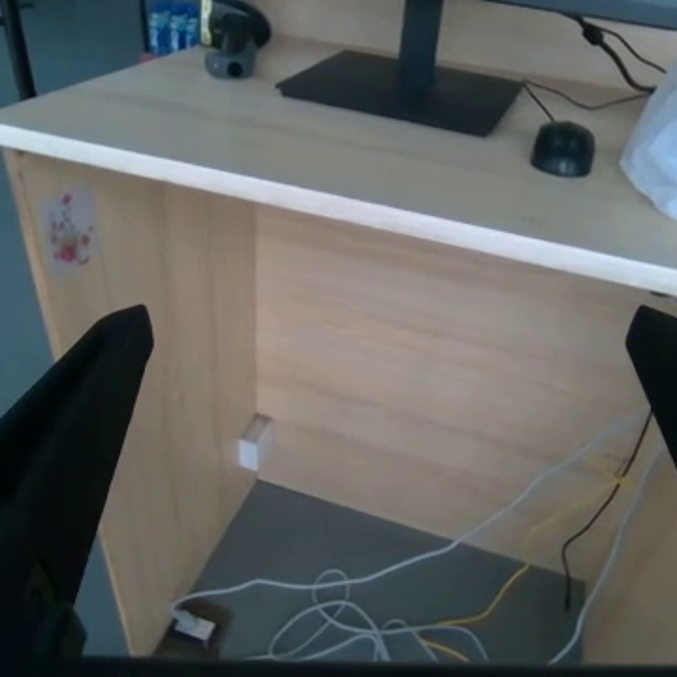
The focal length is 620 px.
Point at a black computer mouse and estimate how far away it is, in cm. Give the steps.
Location: (565, 147)
Endpoints: (534, 143), (593, 155)
Size in pixels = sqrt((593 - 534)^2 + (155 - 143)^2) = 60 px
True size ≈ 5.1 cm
Depth = focal length * true size / size in pixels = 620 * 5.1 / 60 = 52.7 cm
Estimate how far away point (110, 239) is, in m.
0.693
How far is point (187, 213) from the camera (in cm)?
82.1
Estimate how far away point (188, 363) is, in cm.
96.3
